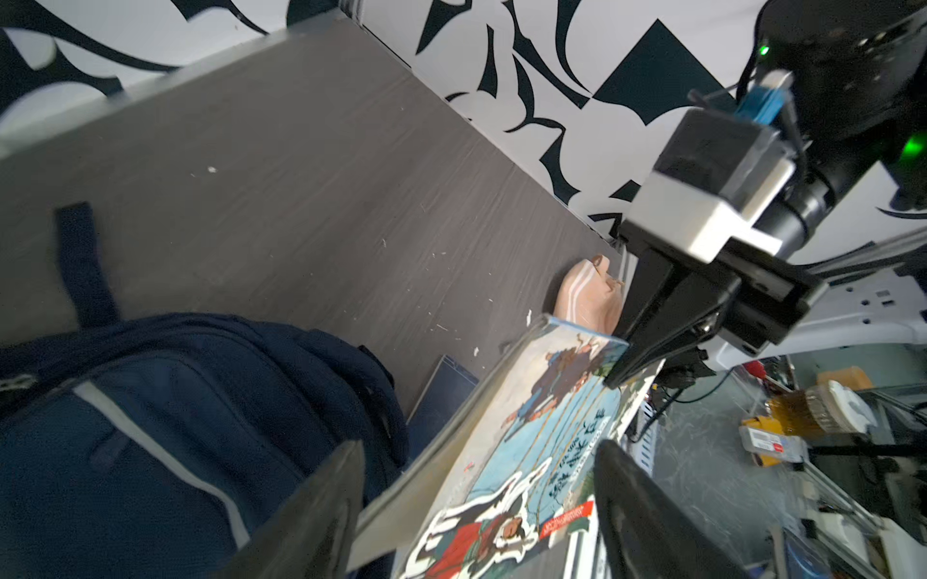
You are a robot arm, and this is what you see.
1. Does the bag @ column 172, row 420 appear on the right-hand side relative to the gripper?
No
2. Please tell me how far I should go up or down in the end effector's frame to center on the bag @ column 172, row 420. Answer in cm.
down: 11
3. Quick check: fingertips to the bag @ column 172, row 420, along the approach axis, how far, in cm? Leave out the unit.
11
